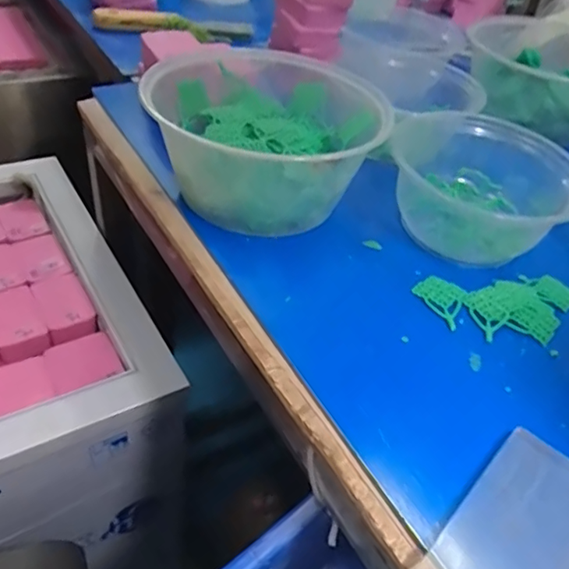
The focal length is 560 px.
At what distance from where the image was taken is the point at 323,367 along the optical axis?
33.5 centimetres

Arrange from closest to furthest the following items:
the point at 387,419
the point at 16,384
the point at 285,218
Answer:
the point at 387,419, the point at 285,218, the point at 16,384

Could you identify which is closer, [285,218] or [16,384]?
[285,218]

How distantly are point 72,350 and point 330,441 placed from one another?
1.092 ft

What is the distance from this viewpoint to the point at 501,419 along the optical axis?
29.4 centimetres

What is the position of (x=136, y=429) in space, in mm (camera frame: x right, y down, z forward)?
(-127, 125, 479)

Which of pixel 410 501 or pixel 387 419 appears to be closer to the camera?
pixel 410 501

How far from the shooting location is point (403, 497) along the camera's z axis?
26.0cm

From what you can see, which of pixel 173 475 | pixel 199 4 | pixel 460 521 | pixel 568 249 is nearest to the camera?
pixel 460 521

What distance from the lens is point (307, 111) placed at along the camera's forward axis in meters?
0.433

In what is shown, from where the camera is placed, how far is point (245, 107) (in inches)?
16.42

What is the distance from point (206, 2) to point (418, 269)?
1.932 ft

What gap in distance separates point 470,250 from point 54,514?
412 millimetres

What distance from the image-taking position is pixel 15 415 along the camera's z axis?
0.437m

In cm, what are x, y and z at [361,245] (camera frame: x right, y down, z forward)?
(5.4, -2.7, 38.8)

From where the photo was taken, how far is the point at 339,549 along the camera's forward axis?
1.190 feet

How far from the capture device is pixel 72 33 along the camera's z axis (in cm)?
72.4

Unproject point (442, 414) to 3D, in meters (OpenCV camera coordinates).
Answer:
(0.085, 0.069, 0.297)

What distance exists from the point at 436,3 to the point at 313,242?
64.1cm

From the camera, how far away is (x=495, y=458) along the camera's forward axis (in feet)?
0.877

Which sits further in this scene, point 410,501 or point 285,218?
point 285,218

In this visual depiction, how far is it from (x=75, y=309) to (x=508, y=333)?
39.3 centimetres

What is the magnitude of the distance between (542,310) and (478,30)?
332mm
